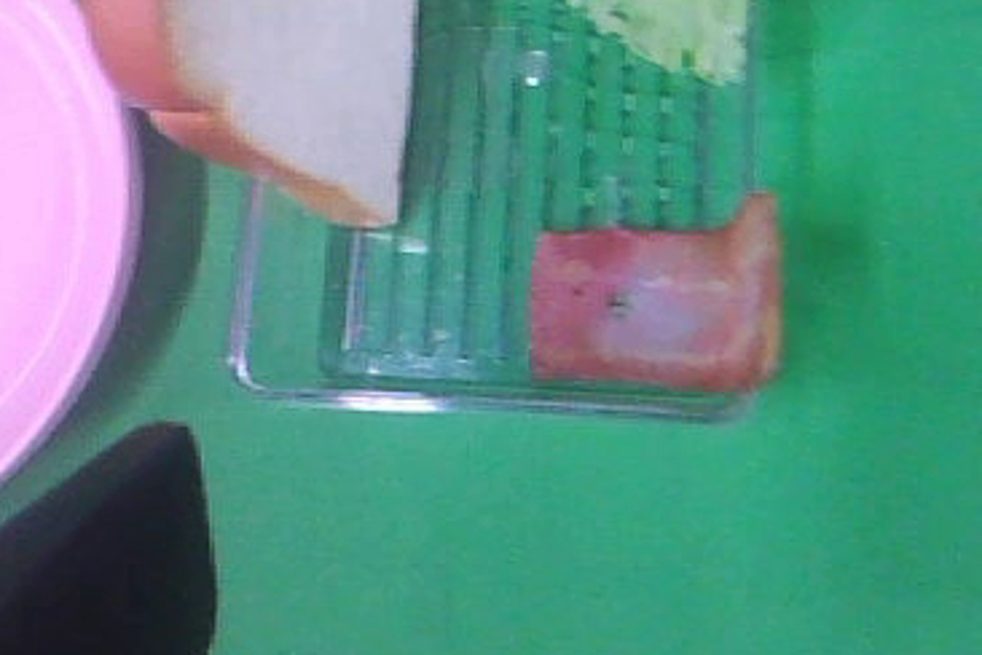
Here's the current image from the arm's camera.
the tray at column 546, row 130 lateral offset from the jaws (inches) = 0.9 left
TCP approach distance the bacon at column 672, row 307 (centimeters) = 22.6
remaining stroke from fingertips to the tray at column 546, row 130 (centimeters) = 26.5
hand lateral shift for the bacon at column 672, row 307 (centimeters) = 1.4 right
